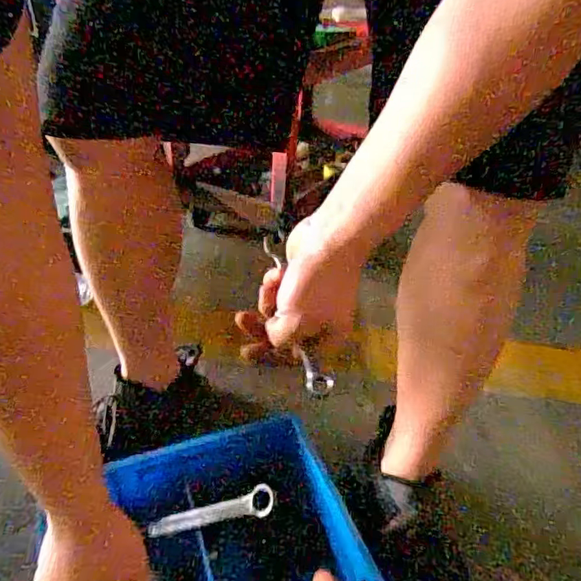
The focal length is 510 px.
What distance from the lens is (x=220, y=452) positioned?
24.09 inches

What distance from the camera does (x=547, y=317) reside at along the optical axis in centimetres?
40.1

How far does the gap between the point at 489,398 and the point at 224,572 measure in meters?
0.314

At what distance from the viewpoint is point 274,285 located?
0.422 meters

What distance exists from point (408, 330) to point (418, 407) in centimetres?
8.6

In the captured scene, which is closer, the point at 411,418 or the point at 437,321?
the point at 437,321

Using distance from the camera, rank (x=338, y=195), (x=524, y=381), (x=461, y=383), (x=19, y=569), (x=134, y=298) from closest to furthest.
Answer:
(x=338, y=195)
(x=524, y=381)
(x=461, y=383)
(x=134, y=298)
(x=19, y=569)

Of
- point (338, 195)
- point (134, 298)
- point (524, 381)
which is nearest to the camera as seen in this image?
point (338, 195)

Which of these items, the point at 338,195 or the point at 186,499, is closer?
the point at 338,195

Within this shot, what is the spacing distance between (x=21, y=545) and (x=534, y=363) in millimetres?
862

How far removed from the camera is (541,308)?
1.318 feet

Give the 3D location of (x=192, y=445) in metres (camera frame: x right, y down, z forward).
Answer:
(-0.117, 0.186, 0.608)

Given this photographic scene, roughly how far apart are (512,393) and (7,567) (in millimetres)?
838

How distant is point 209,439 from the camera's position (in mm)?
616

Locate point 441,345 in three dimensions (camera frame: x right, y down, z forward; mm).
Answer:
(146, 53, 489)

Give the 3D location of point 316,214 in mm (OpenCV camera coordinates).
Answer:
(19, -56, 374)

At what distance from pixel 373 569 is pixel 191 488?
0.219m

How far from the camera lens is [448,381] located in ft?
1.632

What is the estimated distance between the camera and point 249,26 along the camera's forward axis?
47.1cm

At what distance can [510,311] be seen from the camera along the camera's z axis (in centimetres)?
42.7

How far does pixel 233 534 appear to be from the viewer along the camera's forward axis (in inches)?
21.29

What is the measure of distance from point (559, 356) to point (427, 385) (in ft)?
0.455

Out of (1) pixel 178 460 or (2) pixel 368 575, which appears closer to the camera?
(2) pixel 368 575
